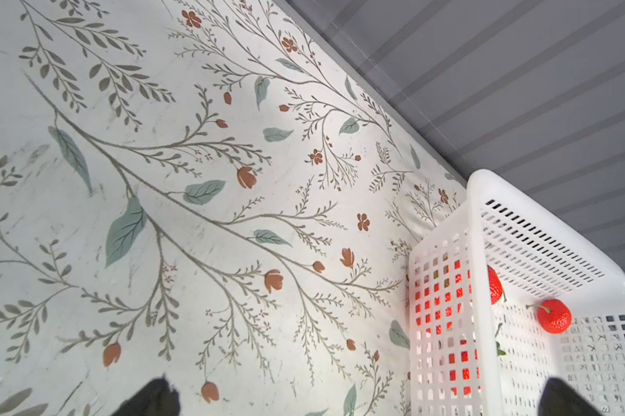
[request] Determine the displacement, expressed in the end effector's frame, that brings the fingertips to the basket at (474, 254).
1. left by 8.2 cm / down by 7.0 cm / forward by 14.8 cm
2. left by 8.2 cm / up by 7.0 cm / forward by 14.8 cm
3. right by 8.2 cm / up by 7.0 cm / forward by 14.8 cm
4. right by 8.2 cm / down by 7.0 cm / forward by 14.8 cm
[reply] 4
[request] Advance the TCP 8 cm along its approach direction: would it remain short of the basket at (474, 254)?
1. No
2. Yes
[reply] 2
